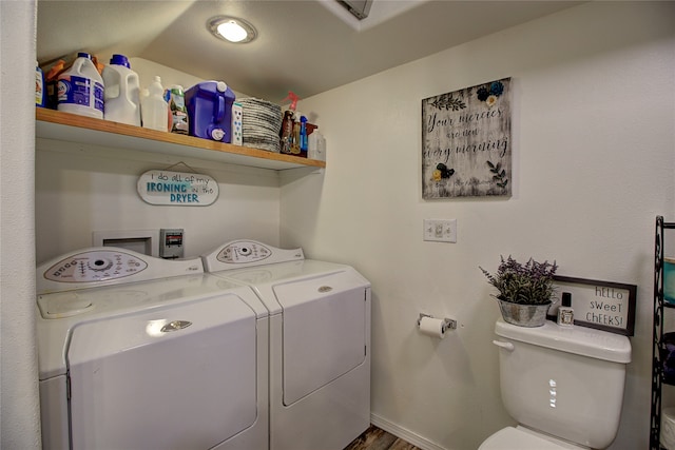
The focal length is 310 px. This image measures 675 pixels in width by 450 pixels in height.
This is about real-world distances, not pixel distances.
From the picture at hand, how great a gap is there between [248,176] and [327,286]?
103 cm

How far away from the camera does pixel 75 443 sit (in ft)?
2.69

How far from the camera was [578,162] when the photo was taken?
124 cm

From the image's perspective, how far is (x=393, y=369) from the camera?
1.80m

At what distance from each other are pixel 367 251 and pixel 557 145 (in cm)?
107

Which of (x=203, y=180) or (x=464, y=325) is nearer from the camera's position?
(x=464, y=325)

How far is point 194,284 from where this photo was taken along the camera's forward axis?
1382 millimetres

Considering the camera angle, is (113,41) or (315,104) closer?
(113,41)

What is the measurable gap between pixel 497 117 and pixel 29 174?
64.0 inches

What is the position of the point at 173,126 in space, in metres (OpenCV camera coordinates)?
(-0.74, -0.44, 1.39)

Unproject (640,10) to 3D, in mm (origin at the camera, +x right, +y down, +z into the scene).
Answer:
(1100, -781, 1117)

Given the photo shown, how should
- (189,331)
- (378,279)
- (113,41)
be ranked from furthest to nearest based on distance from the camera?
(378,279) > (113,41) > (189,331)

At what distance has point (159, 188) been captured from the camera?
1.70m

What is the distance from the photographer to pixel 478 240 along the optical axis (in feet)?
4.89

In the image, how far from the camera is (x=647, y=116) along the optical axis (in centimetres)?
111

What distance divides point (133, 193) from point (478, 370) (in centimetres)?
197

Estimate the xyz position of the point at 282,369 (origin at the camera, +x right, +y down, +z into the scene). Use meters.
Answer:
(-0.23, 0.61, 1.30)

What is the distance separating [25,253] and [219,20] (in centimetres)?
117

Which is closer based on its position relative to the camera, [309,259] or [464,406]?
[464,406]

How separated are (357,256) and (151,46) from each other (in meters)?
1.56

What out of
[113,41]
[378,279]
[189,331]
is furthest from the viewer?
[378,279]

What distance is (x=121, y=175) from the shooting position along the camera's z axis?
1586mm

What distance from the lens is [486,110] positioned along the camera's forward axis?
1437 millimetres
